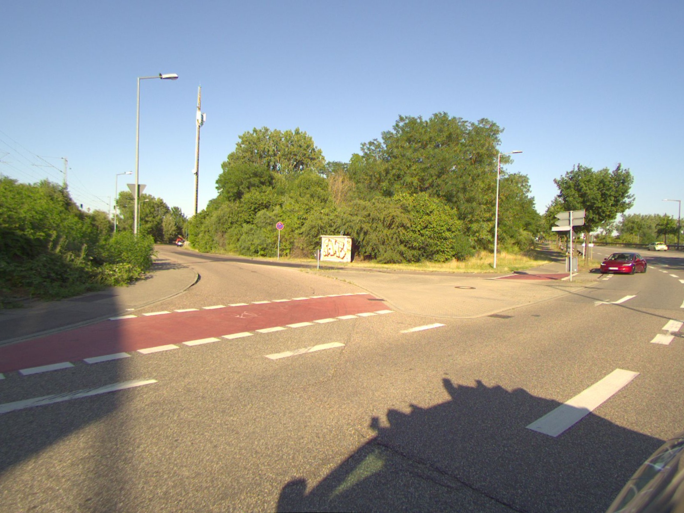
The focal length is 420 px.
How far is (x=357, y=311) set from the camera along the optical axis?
9.75m

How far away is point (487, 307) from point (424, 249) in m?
24.1

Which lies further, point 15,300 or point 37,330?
point 15,300

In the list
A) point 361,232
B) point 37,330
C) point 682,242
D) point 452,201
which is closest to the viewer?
point 37,330

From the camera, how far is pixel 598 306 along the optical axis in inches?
475

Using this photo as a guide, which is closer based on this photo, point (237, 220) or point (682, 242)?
point (237, 220)

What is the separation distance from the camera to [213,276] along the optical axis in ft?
53.4

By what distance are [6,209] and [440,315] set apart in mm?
11752

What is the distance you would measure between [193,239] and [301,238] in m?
27.7

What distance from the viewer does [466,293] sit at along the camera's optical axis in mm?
14301

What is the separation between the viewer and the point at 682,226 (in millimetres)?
80954

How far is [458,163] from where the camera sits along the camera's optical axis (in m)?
39.9

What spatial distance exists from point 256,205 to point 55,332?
36.5 metres

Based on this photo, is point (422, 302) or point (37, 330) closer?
point (37, 330)

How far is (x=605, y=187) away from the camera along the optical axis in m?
34.4

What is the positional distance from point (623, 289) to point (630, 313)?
744 cm

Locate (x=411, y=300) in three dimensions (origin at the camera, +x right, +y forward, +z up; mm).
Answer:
(1956, 12170, -1197)

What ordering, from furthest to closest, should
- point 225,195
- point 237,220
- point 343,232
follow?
point 225,195
point 237,220
point 343,232

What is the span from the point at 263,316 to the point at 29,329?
406 cm

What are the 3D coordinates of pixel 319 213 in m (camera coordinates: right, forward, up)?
(-1.89, 36.18, 3.54)

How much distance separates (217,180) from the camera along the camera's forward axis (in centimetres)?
5009

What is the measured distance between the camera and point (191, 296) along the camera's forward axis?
10998 millimetres

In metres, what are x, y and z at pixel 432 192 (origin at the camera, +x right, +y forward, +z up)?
(8.44, 40.39, 5.81)
